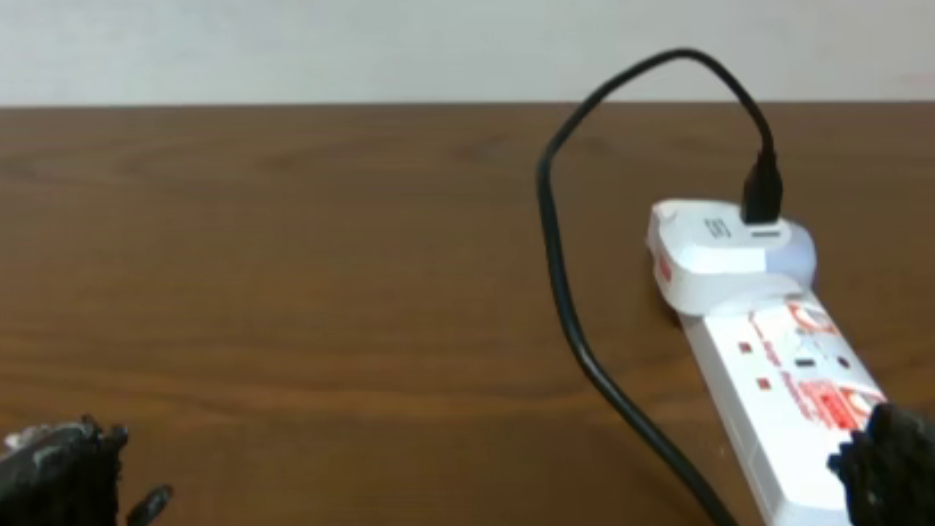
[request] I need to center on the white adapter. Shift left or right?
[reply] Right
[request] Tell me how far into the scene the white adapter sits, measured from the camera.
[reply] 30.6 cm
